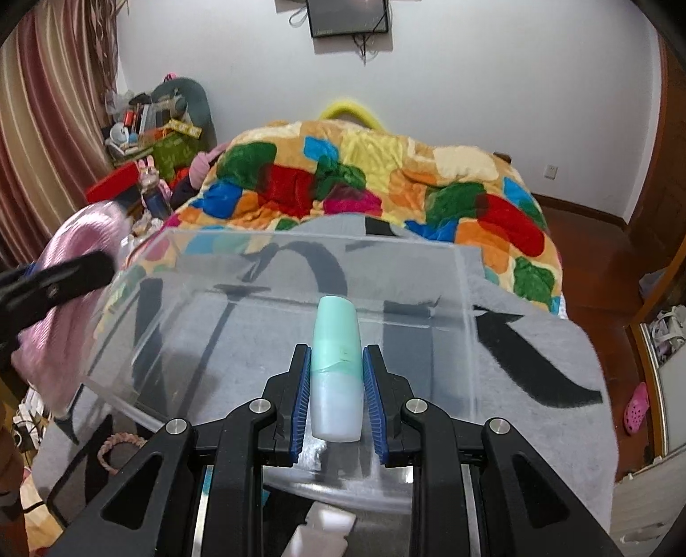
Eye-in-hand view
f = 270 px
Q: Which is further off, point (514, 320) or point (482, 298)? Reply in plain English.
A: As for point (514, 320) and point (482, 298), the farther away is point (482, 298).
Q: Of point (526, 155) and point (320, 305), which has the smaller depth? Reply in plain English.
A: Between point (526, 155) and point (320, 305), the lens is nearest to point (320, 305).
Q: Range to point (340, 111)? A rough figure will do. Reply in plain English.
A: Point (340, 111) has a depth from the camera of 135 centimeters.
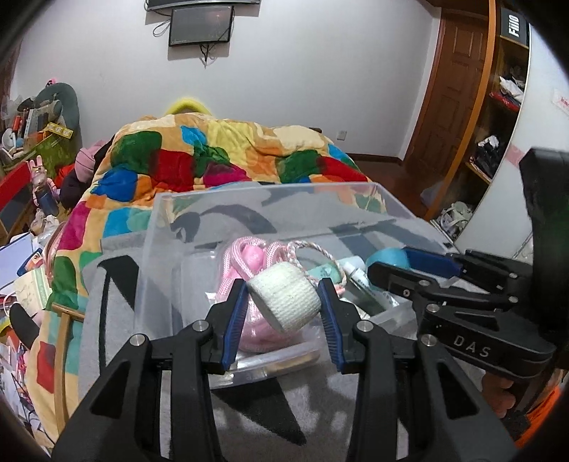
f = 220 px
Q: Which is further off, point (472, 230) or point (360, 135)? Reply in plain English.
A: As for point (472, 230) and point (360, 135), the farther away is point (360, 135).
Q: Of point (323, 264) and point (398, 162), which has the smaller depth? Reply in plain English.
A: Between point (323, 264) and point (398, 162), the lens is nearest to point (323, 264).
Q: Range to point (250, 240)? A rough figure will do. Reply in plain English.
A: Point (250, 240) has a depth from the camera of 22 centimeters.
